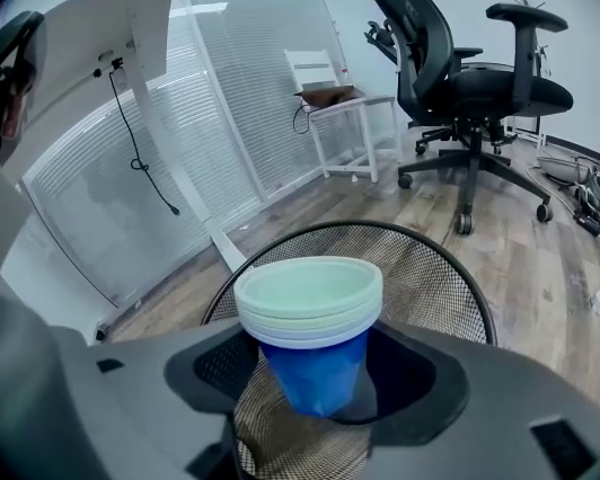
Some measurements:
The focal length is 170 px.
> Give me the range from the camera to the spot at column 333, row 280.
Depth: 9.3 cm.
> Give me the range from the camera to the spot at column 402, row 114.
Depth: 165.9 cm.
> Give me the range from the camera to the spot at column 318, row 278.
Depth: 9.5 cm.
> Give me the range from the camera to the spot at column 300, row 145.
Depth: 108.6 cm.
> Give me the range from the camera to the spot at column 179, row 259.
Depth: 85.1 cm.
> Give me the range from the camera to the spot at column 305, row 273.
Depth: 9.6 cm.
